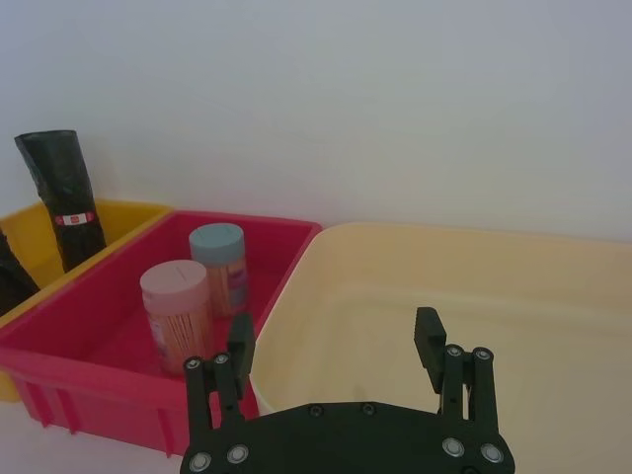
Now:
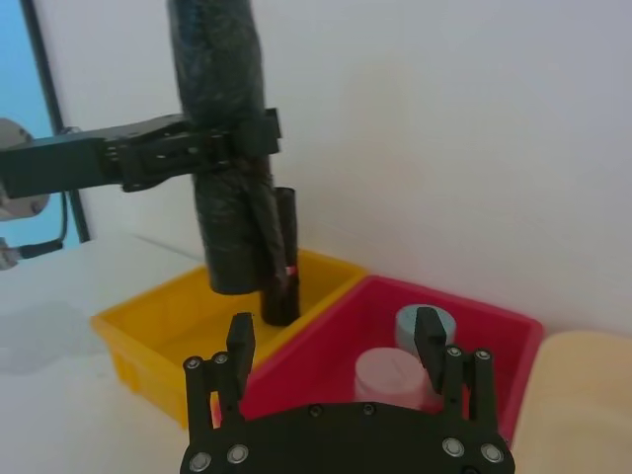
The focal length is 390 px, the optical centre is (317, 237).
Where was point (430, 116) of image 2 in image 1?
[197, 45]
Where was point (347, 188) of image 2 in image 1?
[134, 127]
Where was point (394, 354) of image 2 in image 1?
[181, 263]
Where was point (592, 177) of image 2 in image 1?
[333, 92]
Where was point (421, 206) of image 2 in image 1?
[207, 137]
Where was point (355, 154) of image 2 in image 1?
[136, 90]
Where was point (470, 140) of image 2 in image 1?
[236, 67]
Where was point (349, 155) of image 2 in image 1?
[129, 92]
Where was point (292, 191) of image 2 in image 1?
[73, 132]
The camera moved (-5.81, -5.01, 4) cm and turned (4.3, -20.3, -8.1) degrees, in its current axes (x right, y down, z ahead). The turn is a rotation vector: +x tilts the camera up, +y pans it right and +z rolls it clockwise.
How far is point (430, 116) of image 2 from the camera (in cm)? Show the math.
Match in image 1: (197, 45)
Lens distortion: small
With the camera's turn undone = (197, 45) rotated by (-4.3, 20.3, 8.1) degrees = (364, 81)
Shift in x = 364 - 430 = -66 px
Pixels from centre = 364 - 317 = 47 px
Depth = (focal length * move right - pixels from centre * move ahead) / shift = (390 * (-5.81) - 47 * 4) / (-66) = (-2265.9 - 188) / (-66) = -2453.9 / (-66) = 37.2 cm
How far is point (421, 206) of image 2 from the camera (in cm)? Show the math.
Match in image 1: (207, 137)
Lens distortion: small
With the camera's turn undone = (207, 137) rotated by (-4.3, 20.3, 8.1) degrees = (361, 166)
Shift in x = 361 - 421 = -60 px
Pixels from centre = 361 - 317 = 44 px
Depth = (focal length * move right - pixels from centre * move ahead) / shift = (390 * (-5.81) - 44 * 4) / (-60) = (-2265.9 - 176) / (-60) = -2441.9 / (-60) = 40.7 cm
